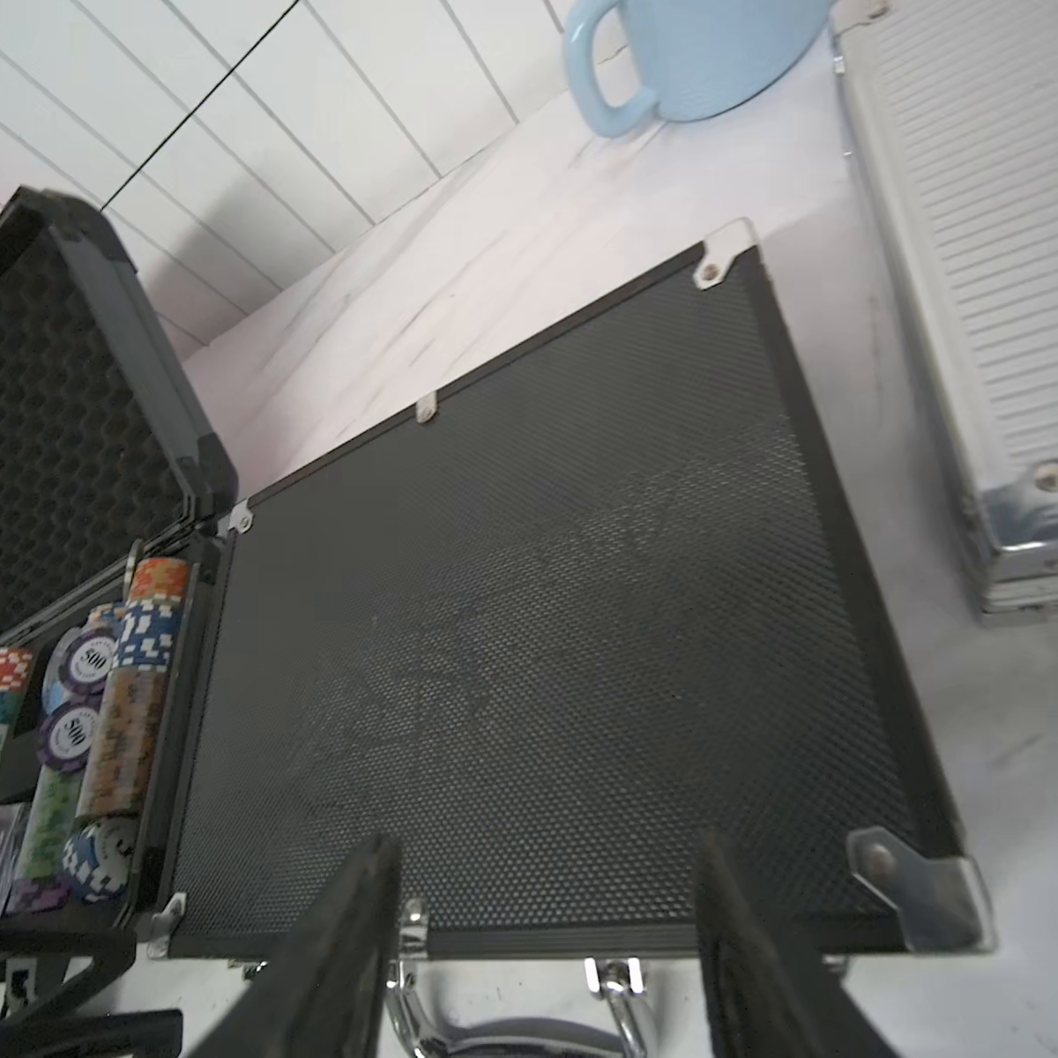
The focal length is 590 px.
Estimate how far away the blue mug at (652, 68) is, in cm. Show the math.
True span ~ 11.5 cm
Opposite edges: (566, 68), (787, 68)
Span in pixels = 787 - 566 = 221 px
Depth = focal length * true span / span in pixels = 590 * 11.5 / 221 = 30.7 cm
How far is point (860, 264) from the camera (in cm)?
24.5
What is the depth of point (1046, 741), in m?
0.162
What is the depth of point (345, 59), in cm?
42.1
